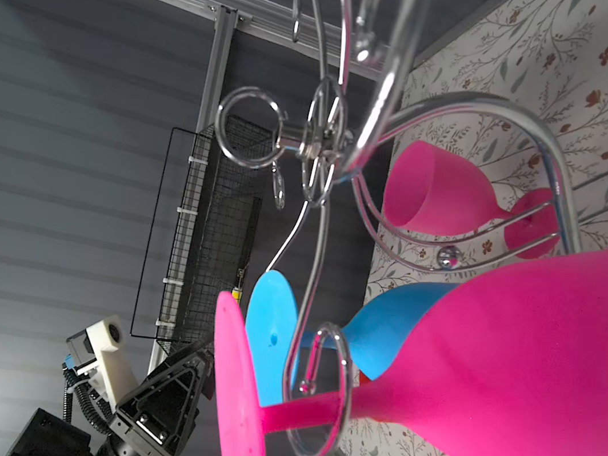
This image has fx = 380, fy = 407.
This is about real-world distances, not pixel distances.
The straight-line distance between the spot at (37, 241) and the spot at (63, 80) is 27 cm.
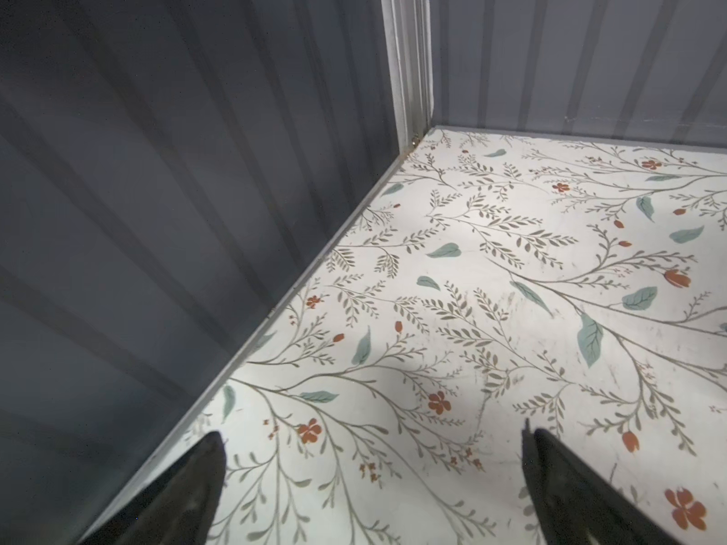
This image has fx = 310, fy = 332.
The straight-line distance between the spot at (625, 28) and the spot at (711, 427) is 35 cm.
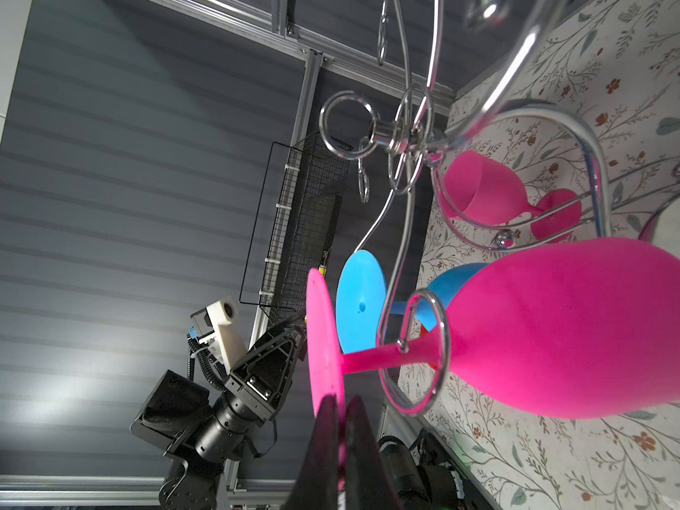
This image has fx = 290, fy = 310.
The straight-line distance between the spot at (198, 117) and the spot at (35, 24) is 33 cm.
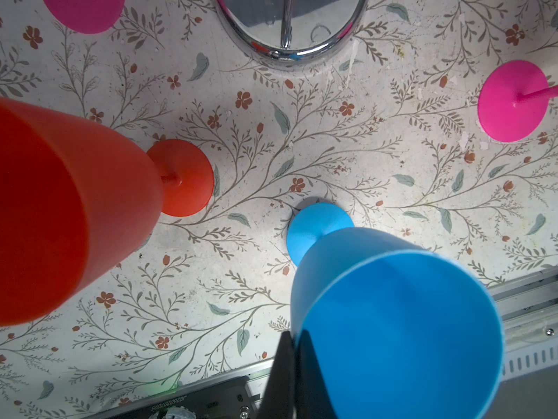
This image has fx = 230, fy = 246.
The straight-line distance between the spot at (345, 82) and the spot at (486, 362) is 23 cm.
